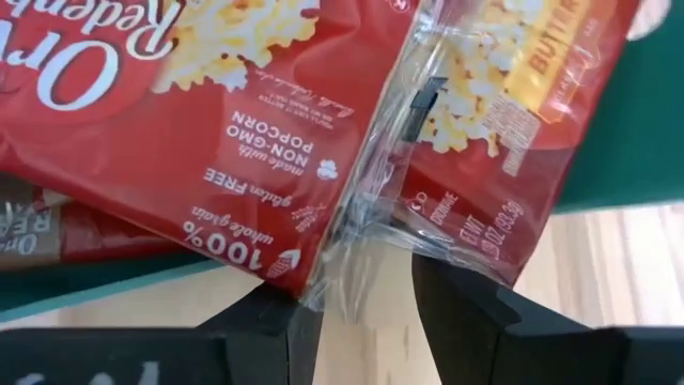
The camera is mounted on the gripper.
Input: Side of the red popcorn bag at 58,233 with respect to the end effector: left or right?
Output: Left
